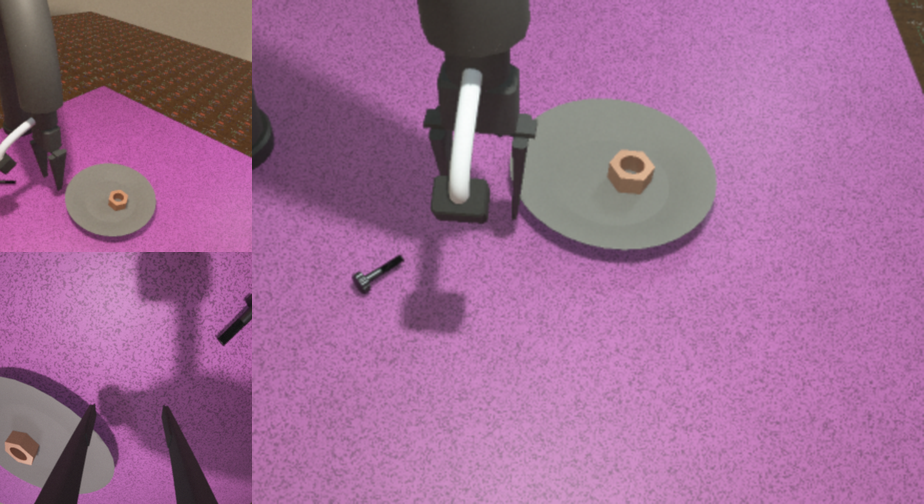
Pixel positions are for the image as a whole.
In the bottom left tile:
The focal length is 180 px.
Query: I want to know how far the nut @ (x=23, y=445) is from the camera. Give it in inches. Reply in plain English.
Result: Measured from the camera, the nut @ (x=23, y=445) is 6.8 in away.
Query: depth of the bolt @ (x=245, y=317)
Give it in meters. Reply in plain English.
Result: Along the camera's viewing axis, the bolt @ (x=245, y=317) is 0.101 m out.
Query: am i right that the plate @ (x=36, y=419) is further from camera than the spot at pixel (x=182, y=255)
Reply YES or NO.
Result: YES
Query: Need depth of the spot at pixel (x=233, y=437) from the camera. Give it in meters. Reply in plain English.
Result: Along the camera's viewing axis, the spot at pixel (x=233, y=437) is 0.174 m out.
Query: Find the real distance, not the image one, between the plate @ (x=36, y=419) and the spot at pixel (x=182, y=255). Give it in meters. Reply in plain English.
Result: The distance of the plate @ (x=36, y=419) from the spot at pixel (x=182, y=255) is about 0.197 m.
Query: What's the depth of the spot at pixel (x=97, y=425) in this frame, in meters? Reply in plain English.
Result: The spot at pixel (x=97, y=425) appears at a camera distance of 0.173 m.
